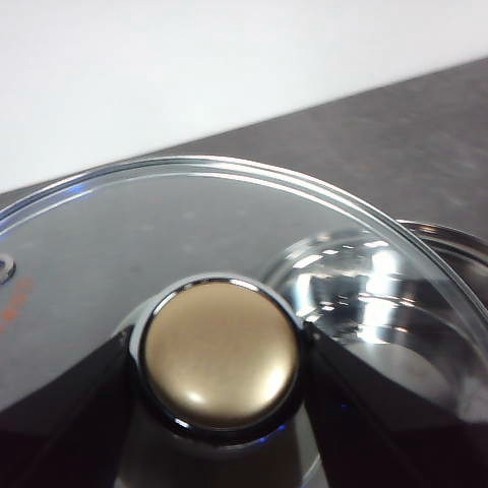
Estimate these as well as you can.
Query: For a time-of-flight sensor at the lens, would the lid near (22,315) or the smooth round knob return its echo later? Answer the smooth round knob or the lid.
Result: the lid
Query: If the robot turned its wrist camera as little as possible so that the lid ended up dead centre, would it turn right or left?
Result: left
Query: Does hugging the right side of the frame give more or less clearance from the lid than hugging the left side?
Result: more
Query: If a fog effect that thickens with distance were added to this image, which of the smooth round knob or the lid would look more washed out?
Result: the lid
